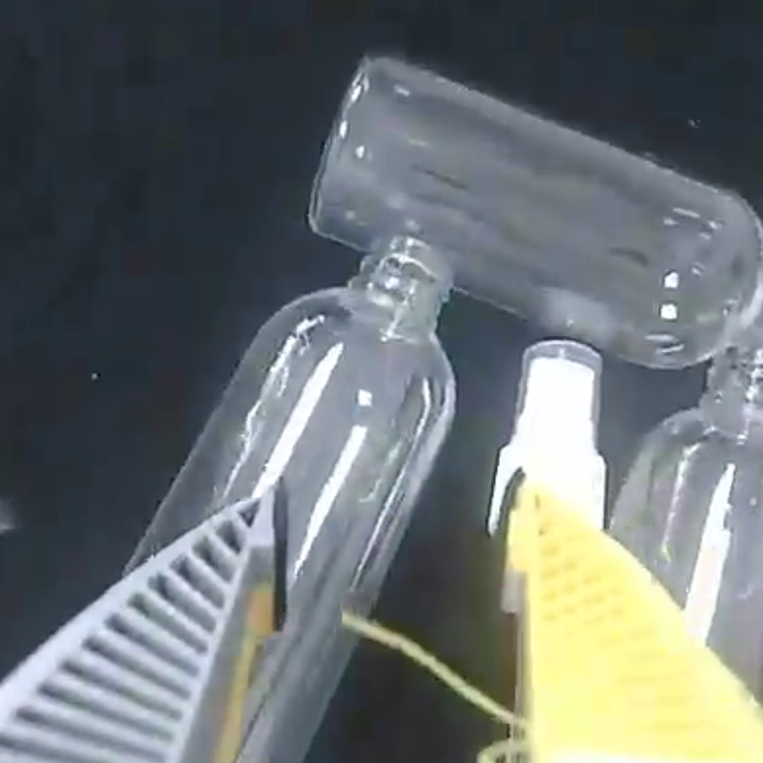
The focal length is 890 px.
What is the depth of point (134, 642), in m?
0.097
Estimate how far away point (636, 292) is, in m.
0.181
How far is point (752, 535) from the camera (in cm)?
16.3
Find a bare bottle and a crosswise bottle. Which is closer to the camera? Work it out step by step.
Bare bottle: at (317, 433), depth ≈ 15.9 cm
Crosswise bottle: at (543, 217), depth ≈ 18.0 cm
Comparison: 15.9 < 18.0
Closer to the camera: bare bottle
